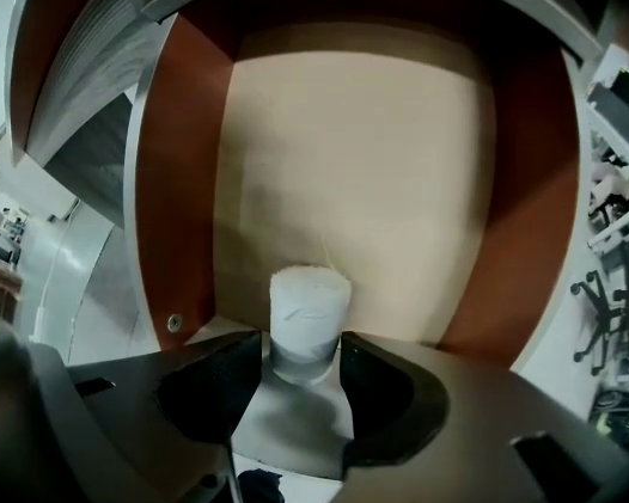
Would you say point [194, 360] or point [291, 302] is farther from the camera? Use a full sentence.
Checking point [194, 360] against point [291, 302], the farther from the camera turns out to be point [291, 302].
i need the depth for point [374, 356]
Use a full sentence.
The distance between the camera and point [374, 356] comes out to 6.7 cm.
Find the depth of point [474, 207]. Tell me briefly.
The camera depth at point [474, 207] is 7.7 cm.
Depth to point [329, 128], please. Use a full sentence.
The distance between the camera and point [329, 128] comes out to 7.6 cm.
